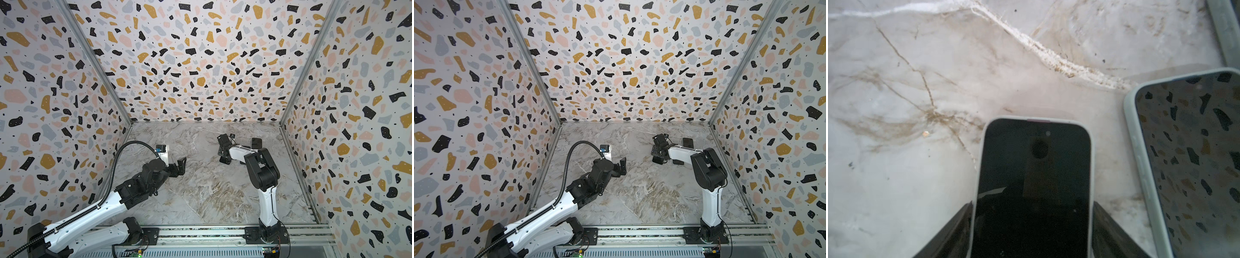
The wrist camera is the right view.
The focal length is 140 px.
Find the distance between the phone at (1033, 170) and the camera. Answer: About 0.087 meters
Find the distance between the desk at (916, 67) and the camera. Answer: About 0.123 meters
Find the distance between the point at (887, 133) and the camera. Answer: About 0.116 meters
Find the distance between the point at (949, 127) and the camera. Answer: About 0.113 meters
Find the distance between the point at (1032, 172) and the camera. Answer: About 0.087 meters
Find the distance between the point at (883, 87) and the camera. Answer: About 0.122 meters
